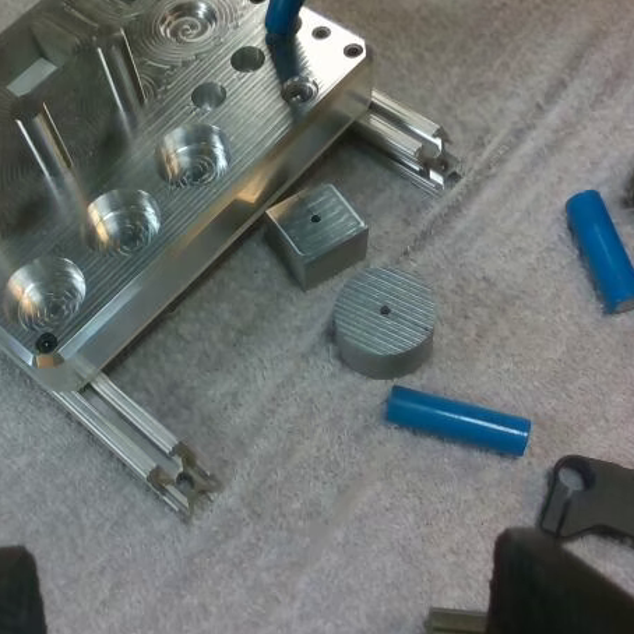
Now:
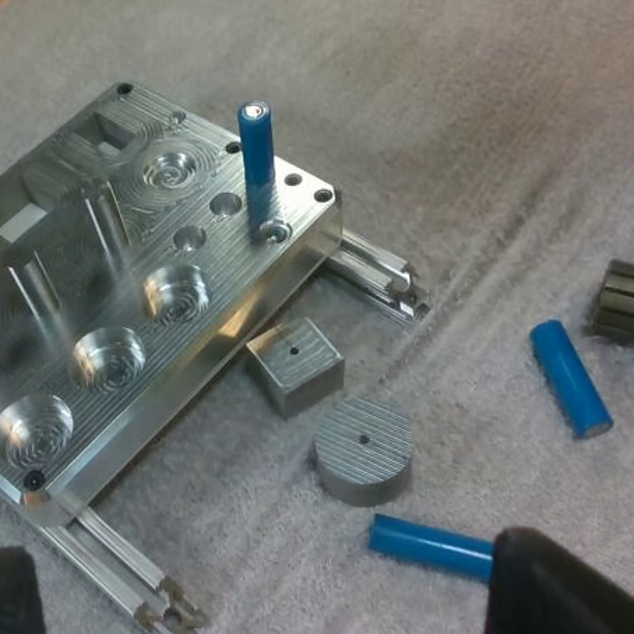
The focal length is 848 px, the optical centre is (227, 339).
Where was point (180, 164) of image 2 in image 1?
[200, 14]
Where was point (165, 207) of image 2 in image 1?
[183, 62]
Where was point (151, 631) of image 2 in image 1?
[164, 494]
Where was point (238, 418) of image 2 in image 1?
[255, 288]
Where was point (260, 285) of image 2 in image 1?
[282, 148]
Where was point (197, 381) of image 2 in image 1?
[214, 249]
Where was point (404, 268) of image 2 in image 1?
[436, 133]
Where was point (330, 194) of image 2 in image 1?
[360, 49]
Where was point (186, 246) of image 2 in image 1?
[205, 104]
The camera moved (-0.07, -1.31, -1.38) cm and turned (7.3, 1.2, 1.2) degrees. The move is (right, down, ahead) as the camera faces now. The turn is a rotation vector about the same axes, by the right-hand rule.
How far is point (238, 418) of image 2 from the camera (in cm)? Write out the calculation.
Same point in image 1: (255, 288)
Lens distortion: small
Corrected for the turn = (255, 288) rotated by (-7.3, -1.2, -1.2) degrees = (237, 396)
Parallax in y = 396 - 418 = -22 px
Pixels from centre = 396 - 339 = 57 px
Depth = (focal length * move down - pixels from centre * move ahead) / parallax = (848 * (-1.31) - 57 * (-1.38)) / (-22) = (-1110.88 - (-78.66)) / (-22) = -1032.22 / (-22) = 46.9 cm
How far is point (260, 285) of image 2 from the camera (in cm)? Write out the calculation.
Same point in image 1: (282, 148)
Lens distortion: small
Corrected for the turn = (282, 148) rotated by (-7.3, -1.2, -1.2) degrees = (260, 258)
Parallax in y = 258 - 285 = -27 px
Pixels from centre = 258 - 339 = -81 px
Depth = (focal length * move down - pixels from centre * move ahead) / parallax = (848 * (-1.31) - (-81) * (-1.38)) / (-27) = (-1110.88 - 111.78) / (-27) = -1222.66 / (-27) = 45.3 cm
